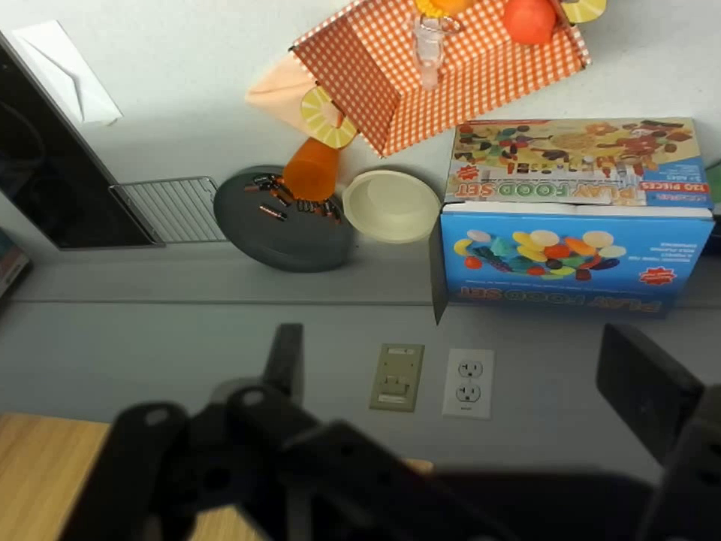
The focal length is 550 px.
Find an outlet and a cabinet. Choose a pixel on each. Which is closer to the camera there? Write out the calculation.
Outlet: at (469, 383), depth ≈ 82.2 cm
Cabinet: at (41, 459), depth ≈ 49.8 cm
Comparison: 49.8 < 82.2
Closer to the camera: cabinet
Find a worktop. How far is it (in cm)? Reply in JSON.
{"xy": [183, 90], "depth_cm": 85.1}
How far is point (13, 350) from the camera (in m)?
1.221
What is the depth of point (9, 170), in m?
1.126
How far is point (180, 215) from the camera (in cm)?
110.0
